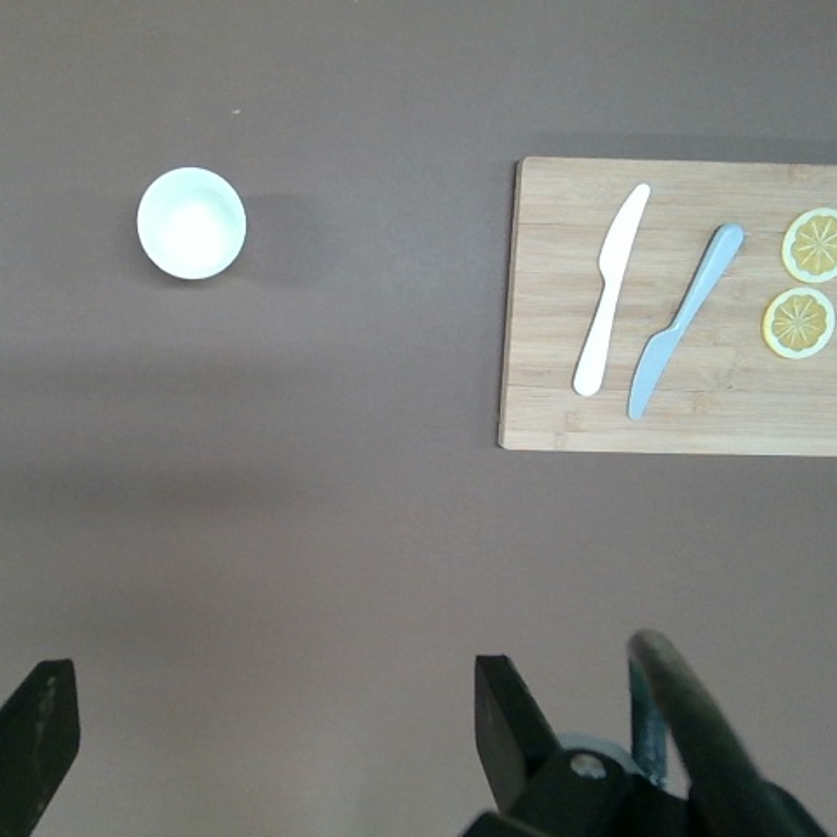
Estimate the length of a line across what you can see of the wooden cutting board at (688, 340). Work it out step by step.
Actual size ~ 23.7 cm
Endpoints: (686, 452), (693, 163)
Size in pixels = sqrt((693 - 686)**2 + (452 - 163)**2) = 289 px
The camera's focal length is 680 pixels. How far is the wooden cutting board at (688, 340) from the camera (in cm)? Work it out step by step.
Distance = focal length * actual size / size in pixels = 680 * 23.7 / 289 = 55.8 cm
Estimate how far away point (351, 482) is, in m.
0.589
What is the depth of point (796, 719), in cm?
63.2
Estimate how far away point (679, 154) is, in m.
0.544
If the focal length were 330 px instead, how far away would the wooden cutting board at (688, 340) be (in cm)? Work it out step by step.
Distance = focal length * actual size / size in pixels = 330 * 23.7 / 289 = 27.1 cm
